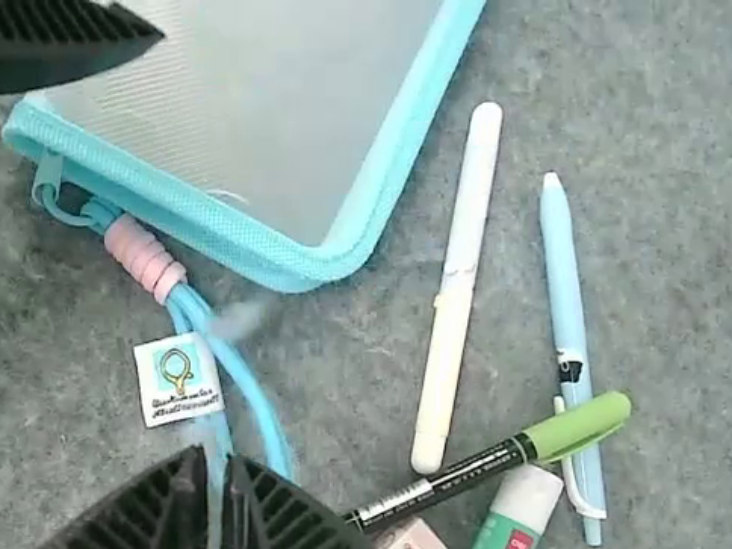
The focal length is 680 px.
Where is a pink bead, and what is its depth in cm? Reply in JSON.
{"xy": [145, 259], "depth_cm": 23.8}
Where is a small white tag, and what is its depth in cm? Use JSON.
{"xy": [176, 381], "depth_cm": 24.3}
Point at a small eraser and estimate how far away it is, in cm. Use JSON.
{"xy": [413, 548], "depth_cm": 24.3}
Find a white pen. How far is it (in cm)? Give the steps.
Location: (459, 286)
Endpoints: (425, 471), (487, 103)
Size in pixels = sqrt((487 - 425)^2 + (471 - 103)^2) = 373 px
True size ≈ 14.5 cm
Depth = focal length * true size / size in pixels = 680 * 14.5 / 373 = 26.4 cm
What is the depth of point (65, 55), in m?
0.133
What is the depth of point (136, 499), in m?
0.115
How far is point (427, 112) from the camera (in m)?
0.250
